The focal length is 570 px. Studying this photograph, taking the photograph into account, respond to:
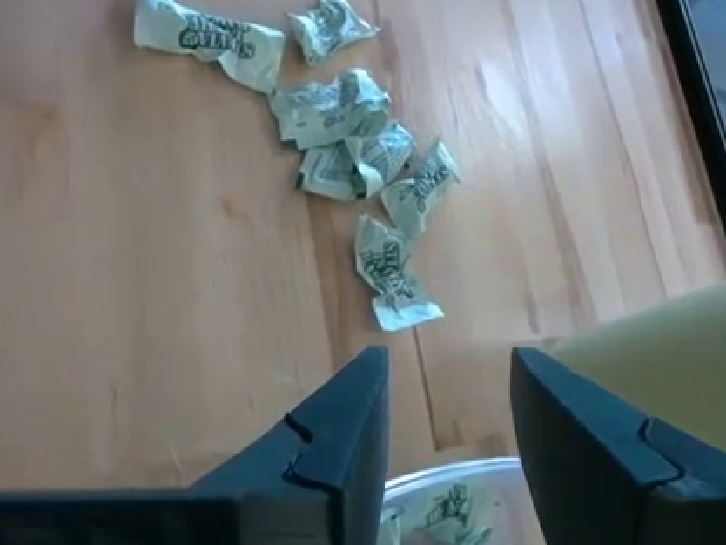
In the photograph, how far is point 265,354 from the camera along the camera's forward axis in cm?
21.3

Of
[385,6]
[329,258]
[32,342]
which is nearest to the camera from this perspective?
[32,342]

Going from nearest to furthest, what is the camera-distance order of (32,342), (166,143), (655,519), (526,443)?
(655,519)
(526,443)
(32,342)
(166,143)

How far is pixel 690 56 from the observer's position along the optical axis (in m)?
0.486

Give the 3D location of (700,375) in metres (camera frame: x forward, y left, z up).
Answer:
(0.215, -0.135, -0.041)

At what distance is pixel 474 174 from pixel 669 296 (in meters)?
0.188

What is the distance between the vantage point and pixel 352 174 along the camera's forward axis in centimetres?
24.8

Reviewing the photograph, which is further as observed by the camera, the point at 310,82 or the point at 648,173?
the point at 648,173

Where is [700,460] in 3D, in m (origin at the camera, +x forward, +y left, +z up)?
(0.062, -0.039, -0.022)

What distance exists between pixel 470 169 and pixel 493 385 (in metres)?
0.115

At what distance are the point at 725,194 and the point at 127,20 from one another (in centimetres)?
46.7

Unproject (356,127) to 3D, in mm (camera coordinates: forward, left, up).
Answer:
(252, 2, 64)

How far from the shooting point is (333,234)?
0.244 m

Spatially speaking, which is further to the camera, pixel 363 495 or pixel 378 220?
pixel 378 220

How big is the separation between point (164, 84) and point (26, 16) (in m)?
0.046

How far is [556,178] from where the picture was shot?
34.3cm

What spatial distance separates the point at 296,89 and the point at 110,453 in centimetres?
16.1

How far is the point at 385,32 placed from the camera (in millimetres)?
295

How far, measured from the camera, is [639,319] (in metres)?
0.256

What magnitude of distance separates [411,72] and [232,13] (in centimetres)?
9.6

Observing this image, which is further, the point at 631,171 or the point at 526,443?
the point at 631,171

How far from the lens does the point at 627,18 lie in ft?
1.521

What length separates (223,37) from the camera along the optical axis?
9.19 inches
